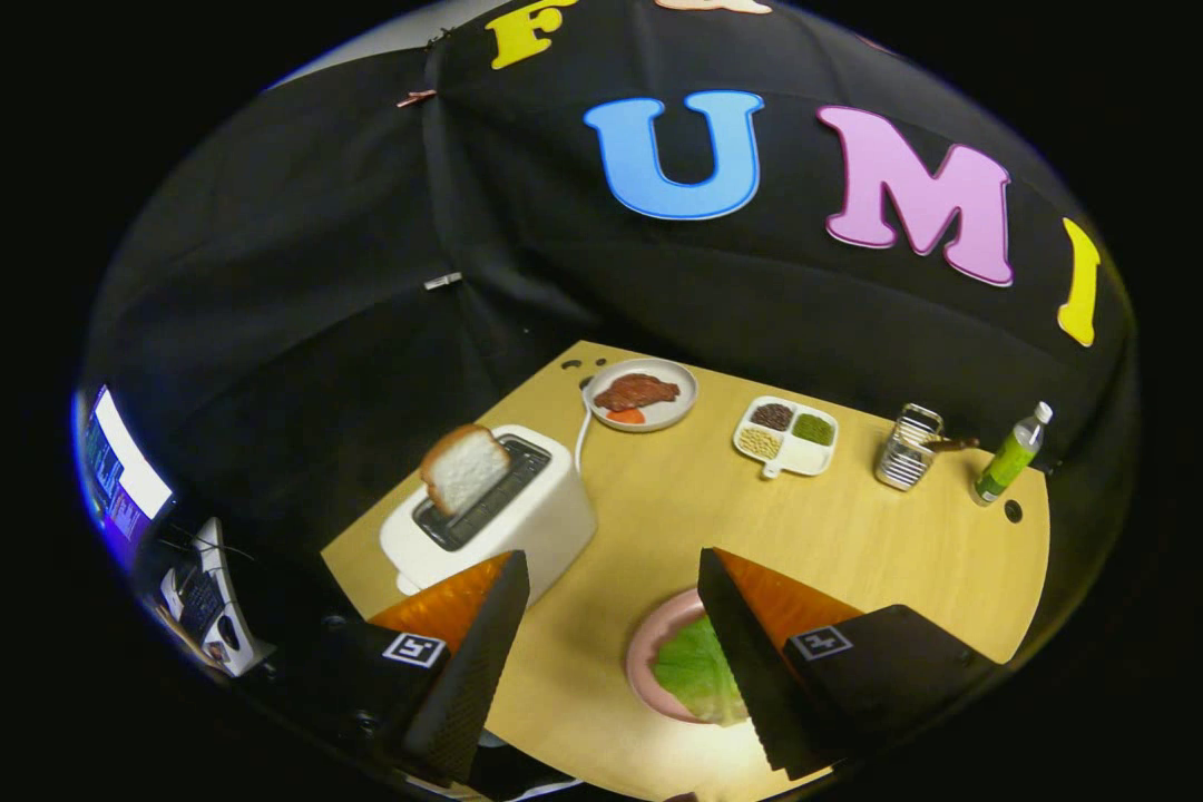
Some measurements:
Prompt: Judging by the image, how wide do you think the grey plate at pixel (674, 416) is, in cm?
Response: About 20.9 centimetres.

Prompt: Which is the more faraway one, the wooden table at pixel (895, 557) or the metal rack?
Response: The metal rack.

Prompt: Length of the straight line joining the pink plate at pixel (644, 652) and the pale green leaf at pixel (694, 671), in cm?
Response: About 5.9 centimetres.

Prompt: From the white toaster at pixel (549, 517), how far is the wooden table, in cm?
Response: About 43.3 centimetres.

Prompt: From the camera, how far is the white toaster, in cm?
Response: About 33.8 centimetres.

